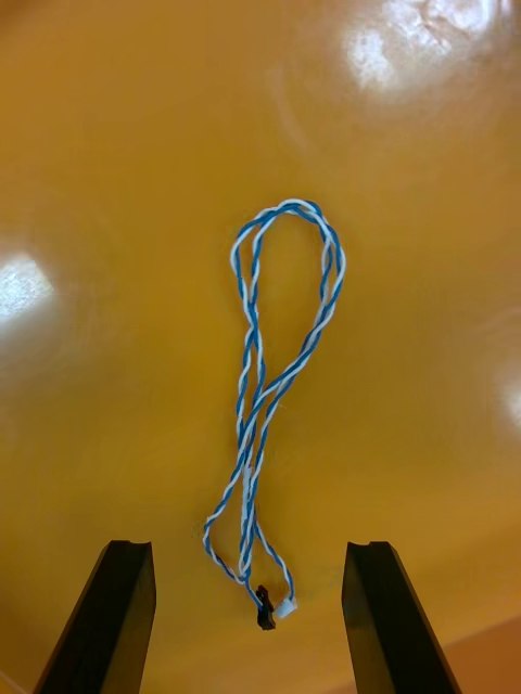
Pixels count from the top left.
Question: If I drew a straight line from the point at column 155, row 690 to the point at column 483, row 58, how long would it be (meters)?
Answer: 0.259 m

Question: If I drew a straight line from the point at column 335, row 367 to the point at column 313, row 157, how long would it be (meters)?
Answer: 0.062 m

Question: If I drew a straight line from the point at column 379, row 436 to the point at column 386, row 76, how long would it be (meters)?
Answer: 0.106 m

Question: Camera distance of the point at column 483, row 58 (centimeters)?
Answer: 10.8 cm

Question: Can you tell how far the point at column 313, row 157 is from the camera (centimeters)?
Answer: 11.4 cm

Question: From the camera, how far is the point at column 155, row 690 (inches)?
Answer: 7.3 in

